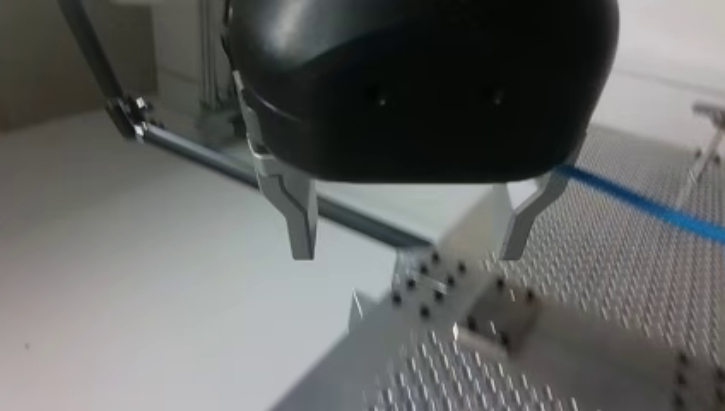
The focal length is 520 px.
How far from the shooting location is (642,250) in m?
0.62

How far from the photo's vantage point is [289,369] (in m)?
1.30

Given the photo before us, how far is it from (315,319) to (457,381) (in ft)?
3.60

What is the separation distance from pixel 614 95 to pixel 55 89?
88.25 inches

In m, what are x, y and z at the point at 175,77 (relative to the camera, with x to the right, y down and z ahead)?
(-0.971, -0.723, 2.625)

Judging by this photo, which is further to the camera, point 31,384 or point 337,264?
point 337,264

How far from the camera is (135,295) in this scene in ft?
4.78

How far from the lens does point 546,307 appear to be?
1.647 ft

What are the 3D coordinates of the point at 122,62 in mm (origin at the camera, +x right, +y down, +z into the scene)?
(-1186, -766, 2516)

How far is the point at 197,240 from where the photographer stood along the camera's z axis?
67.45 inches

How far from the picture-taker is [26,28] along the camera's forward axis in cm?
209.4

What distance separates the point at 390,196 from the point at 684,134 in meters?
0.96

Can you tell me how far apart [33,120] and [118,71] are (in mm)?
456

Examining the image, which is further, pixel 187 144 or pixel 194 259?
pixel 194 259

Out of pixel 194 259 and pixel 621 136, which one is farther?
pixel 194 259

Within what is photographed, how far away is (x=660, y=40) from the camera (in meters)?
1.49

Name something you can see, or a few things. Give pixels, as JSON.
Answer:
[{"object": "cable", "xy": [638, 202]}]

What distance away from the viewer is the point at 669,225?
69.3cm
